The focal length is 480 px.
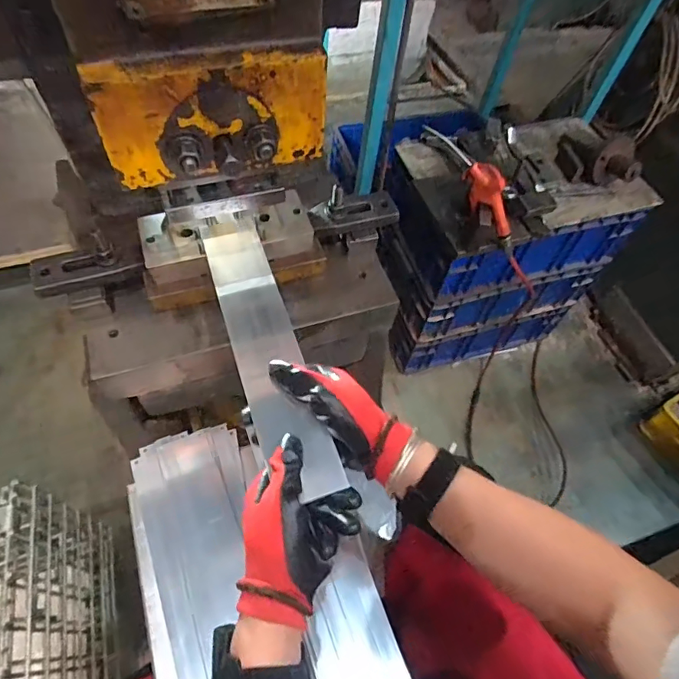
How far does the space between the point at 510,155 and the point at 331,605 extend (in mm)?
899

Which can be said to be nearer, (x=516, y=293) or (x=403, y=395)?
(x=516, y=293)

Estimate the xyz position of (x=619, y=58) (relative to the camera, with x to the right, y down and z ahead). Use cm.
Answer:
(60.9, -61.1, 103.9)

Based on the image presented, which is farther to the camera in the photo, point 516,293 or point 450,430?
point 450,430

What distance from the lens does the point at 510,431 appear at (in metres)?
1.26

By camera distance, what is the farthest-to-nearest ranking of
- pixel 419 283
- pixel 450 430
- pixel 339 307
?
pixel 450 430 > pixel 419 283 > pixel 339 307

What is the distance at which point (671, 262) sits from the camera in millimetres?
1184

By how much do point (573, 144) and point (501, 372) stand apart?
0.62 m

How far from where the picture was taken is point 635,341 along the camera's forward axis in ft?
4.35

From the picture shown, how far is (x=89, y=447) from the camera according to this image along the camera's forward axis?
1.14 metres

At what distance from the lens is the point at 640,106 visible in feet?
3.58

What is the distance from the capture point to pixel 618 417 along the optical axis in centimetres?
128.7

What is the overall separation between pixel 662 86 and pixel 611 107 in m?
0.10

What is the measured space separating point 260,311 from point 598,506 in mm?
1078

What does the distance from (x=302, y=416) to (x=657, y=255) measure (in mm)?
1177

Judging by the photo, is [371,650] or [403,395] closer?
[371,650]

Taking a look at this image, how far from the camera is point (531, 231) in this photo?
0.91 meters

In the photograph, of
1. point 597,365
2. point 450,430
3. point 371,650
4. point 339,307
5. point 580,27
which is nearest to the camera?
point 371,650

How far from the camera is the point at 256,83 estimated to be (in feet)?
1.13

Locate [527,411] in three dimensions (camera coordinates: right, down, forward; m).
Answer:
(0.504, 0.192, 1.279)

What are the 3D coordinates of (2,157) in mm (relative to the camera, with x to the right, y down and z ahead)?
(-910, -492, 1291)

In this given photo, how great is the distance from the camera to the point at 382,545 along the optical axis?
1.921 ft

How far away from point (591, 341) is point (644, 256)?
287mm
